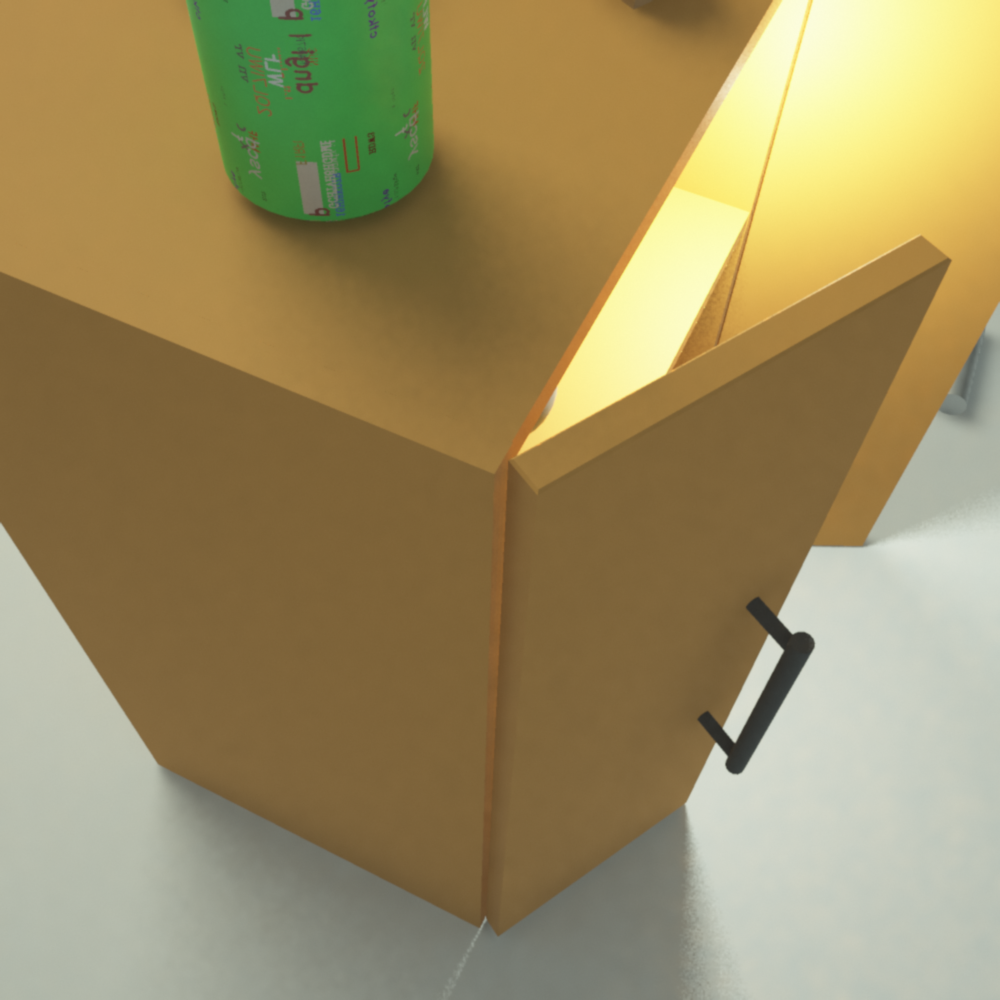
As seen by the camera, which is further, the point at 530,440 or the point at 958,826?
the point at 958,826

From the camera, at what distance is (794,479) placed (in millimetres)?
427

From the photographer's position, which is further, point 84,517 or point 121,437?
point 84,517

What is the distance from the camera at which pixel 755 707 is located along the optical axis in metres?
0.56

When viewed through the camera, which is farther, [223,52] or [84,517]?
[84,517]

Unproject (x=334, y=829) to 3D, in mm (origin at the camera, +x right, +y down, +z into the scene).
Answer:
(-105, 209, 724)

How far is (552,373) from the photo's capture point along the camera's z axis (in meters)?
0.33

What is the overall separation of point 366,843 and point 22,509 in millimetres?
321

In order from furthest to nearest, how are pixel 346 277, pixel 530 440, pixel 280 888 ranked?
pixel 280 888 > pixel 530 440 > pixel 346 277

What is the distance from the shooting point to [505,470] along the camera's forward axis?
1.052ft

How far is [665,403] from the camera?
1.068ft

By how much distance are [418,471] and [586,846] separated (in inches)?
17.55

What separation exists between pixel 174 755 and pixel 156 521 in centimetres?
36.6

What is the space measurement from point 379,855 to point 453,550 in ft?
1.41

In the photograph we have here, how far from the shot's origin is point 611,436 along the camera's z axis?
319 millimetres

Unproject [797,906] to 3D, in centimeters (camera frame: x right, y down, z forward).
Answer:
(20.1, 27.5, 77.0)

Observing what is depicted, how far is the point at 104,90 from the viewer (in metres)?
0.40

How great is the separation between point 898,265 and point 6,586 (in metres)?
0.75

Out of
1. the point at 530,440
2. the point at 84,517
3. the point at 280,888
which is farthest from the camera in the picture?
the point at 280,888

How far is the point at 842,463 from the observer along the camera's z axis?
447 mm

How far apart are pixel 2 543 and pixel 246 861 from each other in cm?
33.6

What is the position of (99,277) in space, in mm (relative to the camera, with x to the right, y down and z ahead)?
(-122, -68, 347)

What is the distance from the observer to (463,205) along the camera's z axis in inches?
14.50
